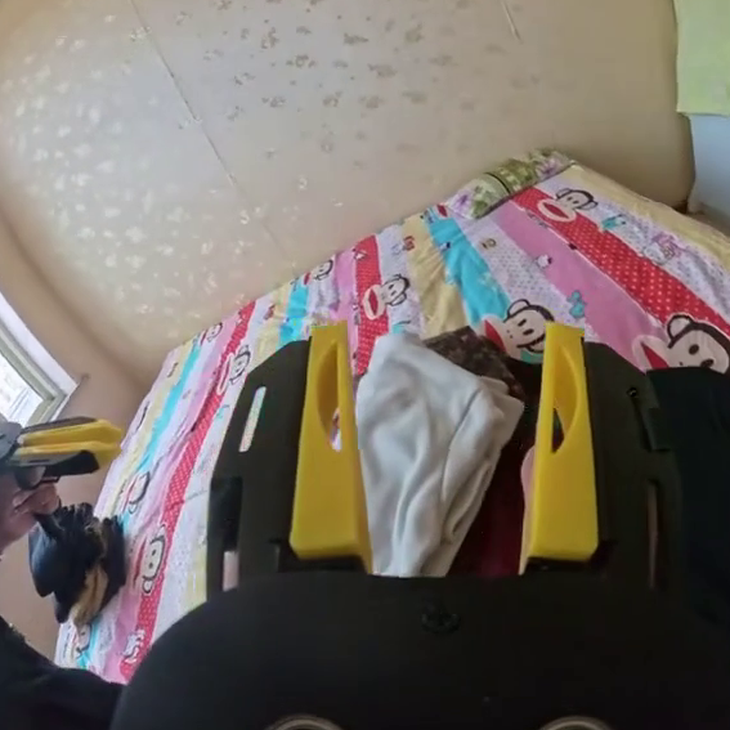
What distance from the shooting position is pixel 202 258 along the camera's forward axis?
5.590 ft

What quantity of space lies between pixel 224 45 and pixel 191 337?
1.492 metres

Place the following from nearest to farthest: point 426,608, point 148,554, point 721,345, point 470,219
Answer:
point 426,608
point 721,345
point 148,554
point 470,219

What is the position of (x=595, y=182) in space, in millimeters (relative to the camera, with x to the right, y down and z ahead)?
(809, -661, 1011)

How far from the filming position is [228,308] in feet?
6.158

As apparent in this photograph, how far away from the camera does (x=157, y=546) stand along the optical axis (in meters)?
0.896

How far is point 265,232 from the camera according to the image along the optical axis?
63.85 inches

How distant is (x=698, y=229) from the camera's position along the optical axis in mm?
622

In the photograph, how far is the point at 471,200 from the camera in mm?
1255

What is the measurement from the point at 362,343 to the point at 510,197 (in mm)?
800

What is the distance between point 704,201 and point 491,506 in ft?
7.448

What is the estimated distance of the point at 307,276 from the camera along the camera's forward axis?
1.682 m

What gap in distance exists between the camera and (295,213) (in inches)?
61.63

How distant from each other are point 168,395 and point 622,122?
256.6 cm

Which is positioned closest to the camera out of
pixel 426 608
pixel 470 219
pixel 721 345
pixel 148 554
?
pixel 426 608

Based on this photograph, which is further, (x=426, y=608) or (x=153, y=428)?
(x=153, y=428)

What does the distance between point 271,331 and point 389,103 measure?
1.059 m

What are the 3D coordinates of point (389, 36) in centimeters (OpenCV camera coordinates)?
(2.8, -128.8, 107.0)

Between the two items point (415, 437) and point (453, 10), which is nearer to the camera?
point (415, 437)

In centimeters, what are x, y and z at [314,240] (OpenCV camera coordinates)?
(-24.9, -57.8, 164.3)

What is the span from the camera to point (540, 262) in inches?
34.66

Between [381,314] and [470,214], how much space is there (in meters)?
0.548

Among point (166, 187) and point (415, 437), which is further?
point (166, 187)
